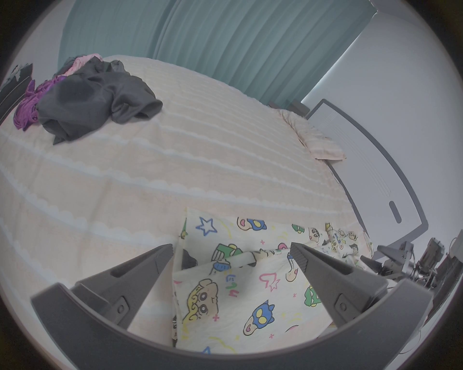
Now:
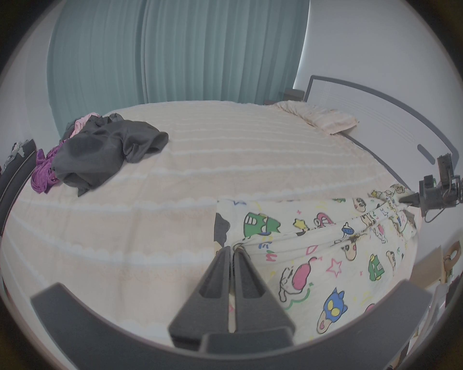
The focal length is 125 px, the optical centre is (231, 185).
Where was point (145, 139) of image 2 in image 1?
[138, 102]
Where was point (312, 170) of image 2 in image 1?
[285, 188]
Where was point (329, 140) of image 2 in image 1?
[312, 163]
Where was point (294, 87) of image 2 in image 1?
[302, 102]
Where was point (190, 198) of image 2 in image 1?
[164, 181]
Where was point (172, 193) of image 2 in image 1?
[147, 170]
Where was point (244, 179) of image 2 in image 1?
[221, 177]
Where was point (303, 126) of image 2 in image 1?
[294, 142]
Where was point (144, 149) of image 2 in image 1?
[133, 113]
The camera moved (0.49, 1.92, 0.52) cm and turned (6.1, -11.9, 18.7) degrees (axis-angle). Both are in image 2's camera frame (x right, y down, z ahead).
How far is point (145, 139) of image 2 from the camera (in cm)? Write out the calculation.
Same point in image 1: (138, 102)
Lens distortion: too large to triangulate
Depth by eye ≈ 23.4 cm
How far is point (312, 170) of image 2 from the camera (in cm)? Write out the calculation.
Same point in image 1: (285, 188)
Lens distortion: too large to triangulate
Depth by eye ≈ 28.3 cm
